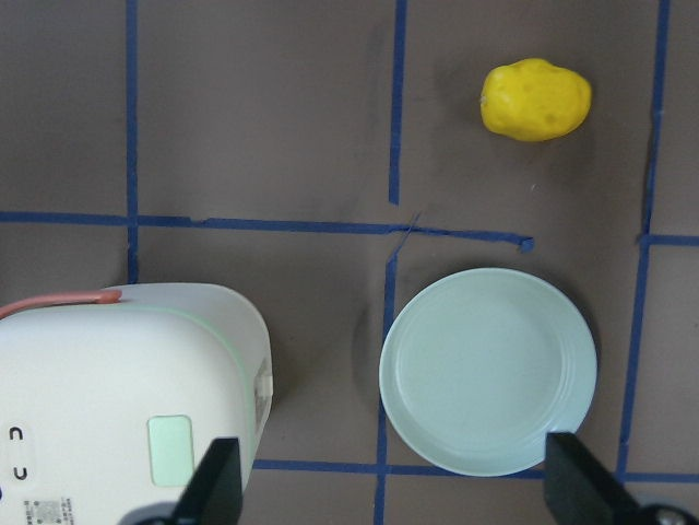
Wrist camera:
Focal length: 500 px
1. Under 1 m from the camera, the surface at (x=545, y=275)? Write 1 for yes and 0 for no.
1
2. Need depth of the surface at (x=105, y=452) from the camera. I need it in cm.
30.5 cm.
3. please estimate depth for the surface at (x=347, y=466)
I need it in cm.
50.2 cm.
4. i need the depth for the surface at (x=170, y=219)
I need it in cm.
47.5 cm.
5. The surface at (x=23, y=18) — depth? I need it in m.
0.454 m.
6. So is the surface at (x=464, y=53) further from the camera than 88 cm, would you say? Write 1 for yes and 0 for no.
0
